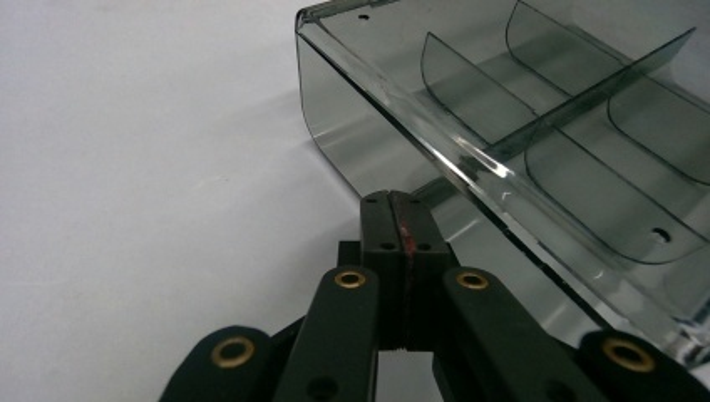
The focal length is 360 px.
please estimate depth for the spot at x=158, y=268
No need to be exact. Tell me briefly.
About 11 centimeters from the camera.
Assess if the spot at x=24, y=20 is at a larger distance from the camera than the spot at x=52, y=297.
Yes.
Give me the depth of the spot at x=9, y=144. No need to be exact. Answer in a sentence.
The depth is 14 centimeters.
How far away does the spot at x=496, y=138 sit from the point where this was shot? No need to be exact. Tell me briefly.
Estimated at 16 centimeters.
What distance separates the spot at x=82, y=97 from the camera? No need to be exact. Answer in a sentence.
That's 15 centimeters.
